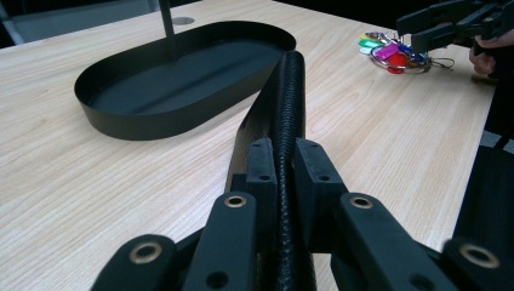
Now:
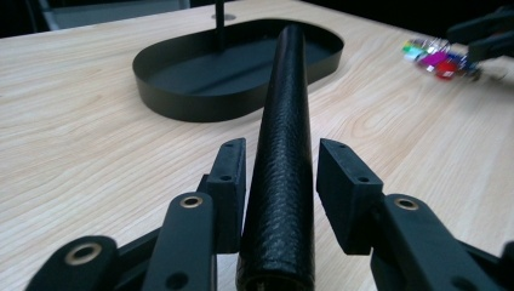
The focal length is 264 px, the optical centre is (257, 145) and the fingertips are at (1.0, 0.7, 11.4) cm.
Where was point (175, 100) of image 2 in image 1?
[117, 120]
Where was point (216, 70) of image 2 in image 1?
[168, 82]
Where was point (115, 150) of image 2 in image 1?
[57, 178]
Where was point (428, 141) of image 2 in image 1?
[373, 139]
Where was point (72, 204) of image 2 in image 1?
[6, 241]
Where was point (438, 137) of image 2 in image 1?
[383, 135]
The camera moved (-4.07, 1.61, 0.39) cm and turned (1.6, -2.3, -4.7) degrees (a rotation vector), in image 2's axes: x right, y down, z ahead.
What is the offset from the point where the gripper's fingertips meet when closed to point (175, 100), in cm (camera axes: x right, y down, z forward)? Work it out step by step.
In image 1: (117, 120)
Lens distortion: small
Corrected for the turn = (117, 120) rotated by (-1.6, 2.3, 4.7) degrees = (133, 117)
Parallax in x = 133 - 175 = -42 px
Pixels from centre = 133 - 257 = -124 px
Depth = (focal length · move right - pixels from centre · move ahead) / parallax = (264 · (-4.07) - (-124) · 0.39) / (-42) = (-1074.48 - (-48.36)) / (-42) = -1026.12 / (-42) = 24.4 cm
Right of the camera = (x - centre x) · depth / focal length = (175 - 257) · 24.4 / 264 = -7.6 cm
Down from the camera = (y - centre y) · depth / focal length = (100 - 145) · 24.4 / 264 = -4.2 cm
From the fingertips = (right, down, depth) - fingertips = (-7.6, -4.2, 24.4) - (1.0, 0.7, 11.4) = (-8.6, -4.9, 13.0) cm
Would closing now pinch that exact spot? no
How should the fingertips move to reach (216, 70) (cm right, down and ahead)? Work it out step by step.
In image 1: (168, 82)
Lens distortion: small
Corrected for the turn = (168, 82) rotated by (-1.6, 2.3, 4.7) degrees = (185, 84)
Parallax in x = 185 - 216 = -31 px
Pixels from centre = 185 - 257 = -72 px
Depth = (focal length · move right - pixels from centre · move ahead) / parallax = (264 · (-4.07) - (-72) · 0.39) / (-31) = (-1074.48 - (-28.08)) / (-31) = -1046.4 / (-31) = 33.8 cm
Right of the camera = (x - centre x) · depth / focal length = (216 - 257) · 33.8 / 264 = -5.2 cm
Down from the camera = (y - centre y) · depth / focal length = (70 - 145) · 33.8 / 264 = -9.6 cm
From the fingertips = (right, down, depth) - fingertips = (-5.2, -9.6, 33.8) - (1.0, 0.7, 11.4) = (-6.2, -10.3, 22.4) cm
Would closing now pinch that exact spot? no
